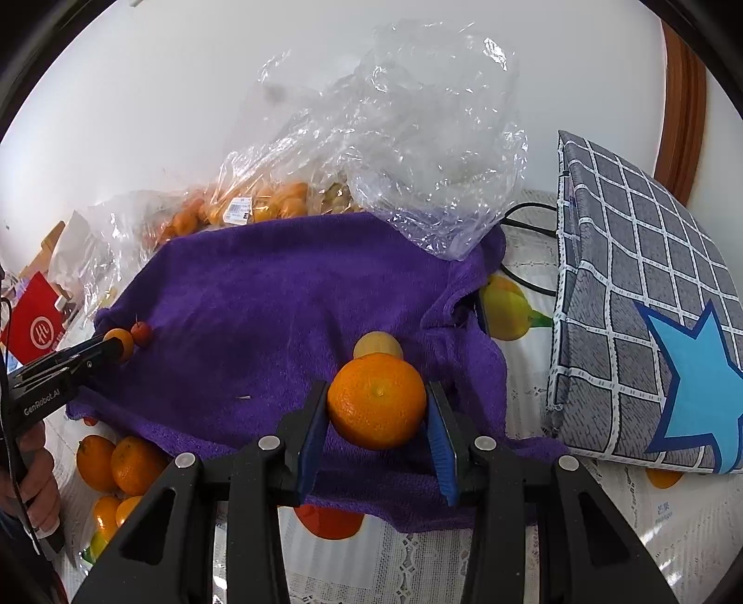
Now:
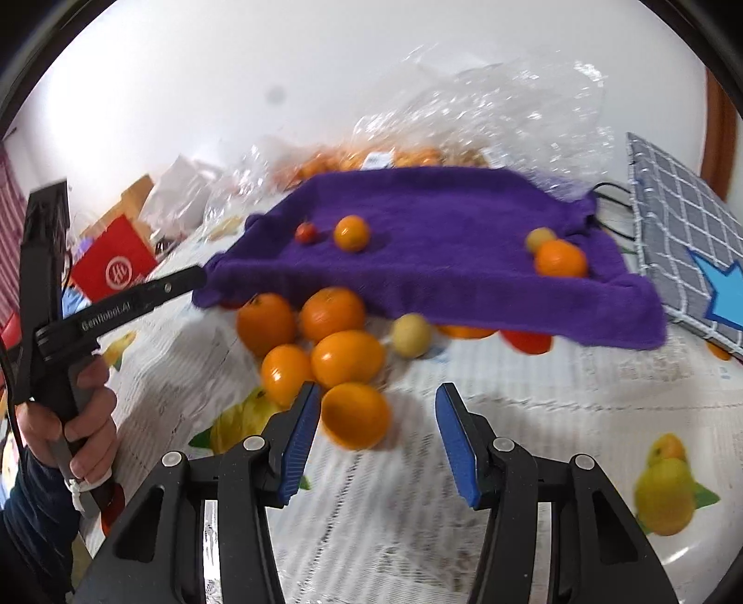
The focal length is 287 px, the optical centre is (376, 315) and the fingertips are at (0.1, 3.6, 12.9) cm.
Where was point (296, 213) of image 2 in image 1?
[140, 300]
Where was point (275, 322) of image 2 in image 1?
[96, 468]
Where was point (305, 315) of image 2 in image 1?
[113, 468]
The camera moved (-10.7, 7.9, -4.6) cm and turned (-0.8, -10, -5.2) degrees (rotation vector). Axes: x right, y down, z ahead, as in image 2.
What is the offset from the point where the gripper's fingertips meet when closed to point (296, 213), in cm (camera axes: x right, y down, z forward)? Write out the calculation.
In image 1: (140, 300)
Lens distortion: too large to triangulate
Estimated depth ≈ 31.3 cm
Right of the camera ≈ -9.5 cm
Down from the camera ≈ -12.0 cm
Offset = (right, down, depth) − fingertips = (-9.5, -12.0, 31.3) − (0.1, 3.6, 12.9) = (-9.6, -15.6, 18.4) cm
Between the fingers? no
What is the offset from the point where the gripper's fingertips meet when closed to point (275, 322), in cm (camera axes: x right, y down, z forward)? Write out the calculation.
In image 1: (96, 468)
Lens distortion: too large to triangulate
Estimated depth ≈ 17.2 cm
Right of the camera ≈ -6.3 cm
Down from the camera ≈ 0.4 cm
Offset = (right, down, depth) − fingertips = (-6.3, 0.4, 17.2) − (0.1, 3.6, 12.9) = (-6.4, -3.2, 4.3) cm
Between the fingers? no
